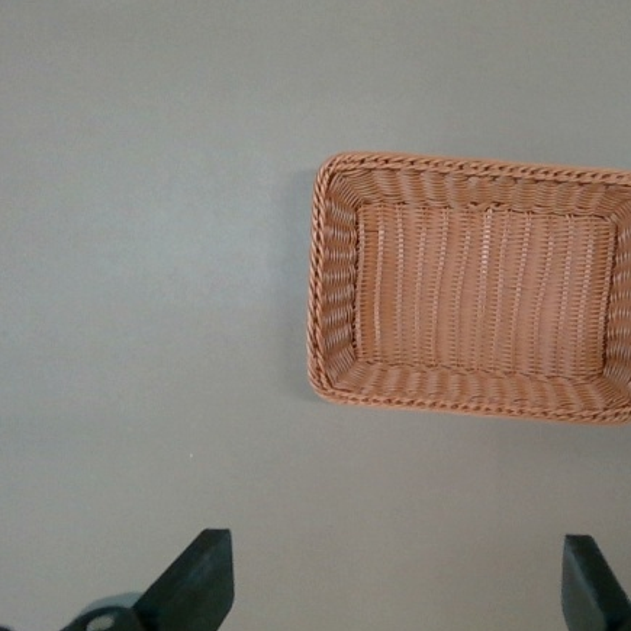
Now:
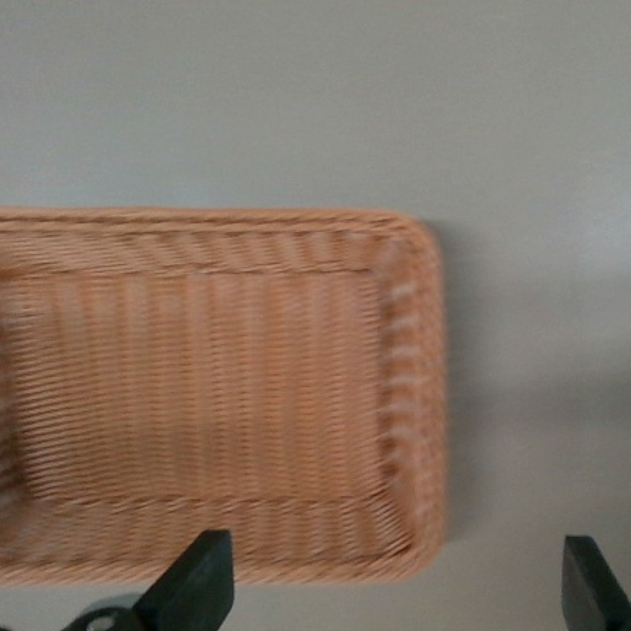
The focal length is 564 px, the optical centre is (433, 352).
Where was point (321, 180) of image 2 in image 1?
[578, 154]
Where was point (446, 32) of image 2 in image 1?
out of view
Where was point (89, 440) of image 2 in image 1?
[401, 321]
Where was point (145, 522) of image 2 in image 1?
[440, 378]
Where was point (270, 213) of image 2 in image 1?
[568, 169]
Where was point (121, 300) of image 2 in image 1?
[436, 226]
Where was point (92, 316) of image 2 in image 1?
[416, 236]
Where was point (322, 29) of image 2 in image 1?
[589, 54]
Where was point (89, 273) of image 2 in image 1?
[419, 206]
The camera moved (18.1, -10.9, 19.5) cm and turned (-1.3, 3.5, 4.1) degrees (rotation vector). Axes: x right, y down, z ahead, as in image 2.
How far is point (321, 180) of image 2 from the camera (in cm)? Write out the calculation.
Same point in image 1: (578, 154)
Lens distortion: small
Corrected for the turn = (578, 154) rotated by (1.3, -3.5, -4.1) degrees = (528, 134)
Disparity in x = 528 − 321 = 207 px
Pixels from centre = 528 − 433 = 95 px
Depth = (focal length × move right − pixels from centre × move ahead) / disparity = (564 × 18.1 − 95 × 19.5) / 207 = (10208.4 − 1852.5) / 207 = 8355.9 / 207 = 40.4 cm
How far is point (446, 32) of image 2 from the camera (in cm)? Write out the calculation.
Same point in image 1: out of view, so can't triangulate
Depth ≈ 39.4 cm
